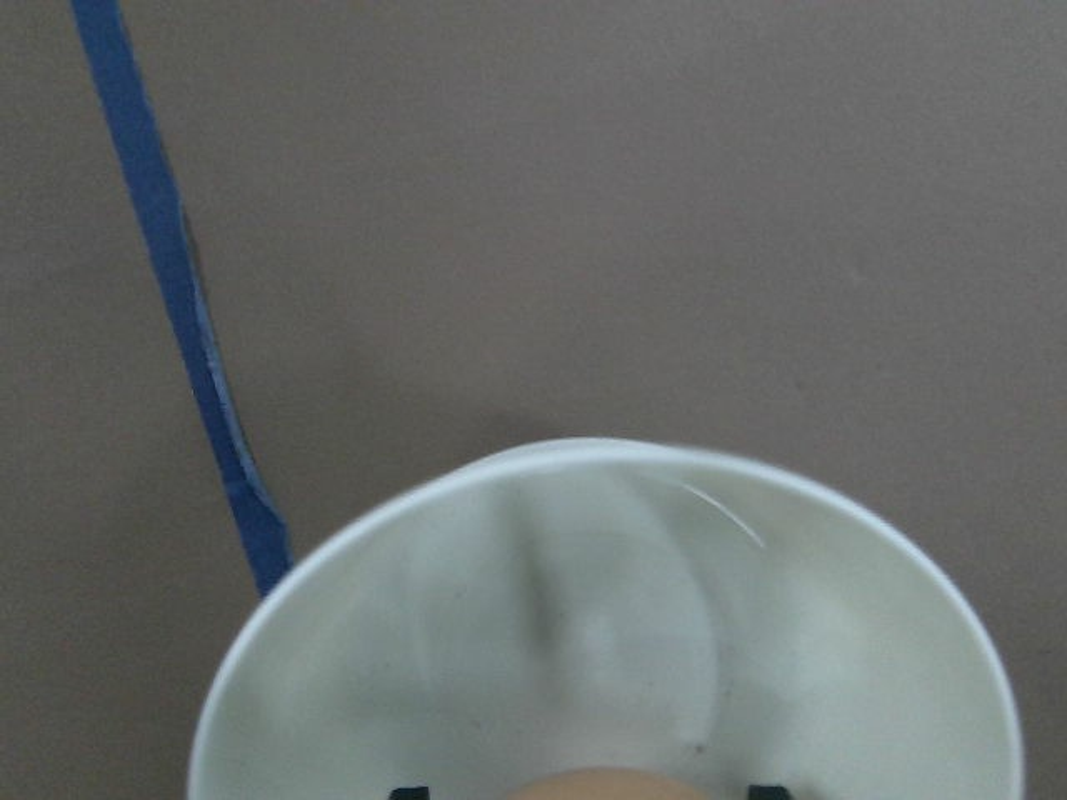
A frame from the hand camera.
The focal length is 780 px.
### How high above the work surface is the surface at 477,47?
It's 0.0 cm up.

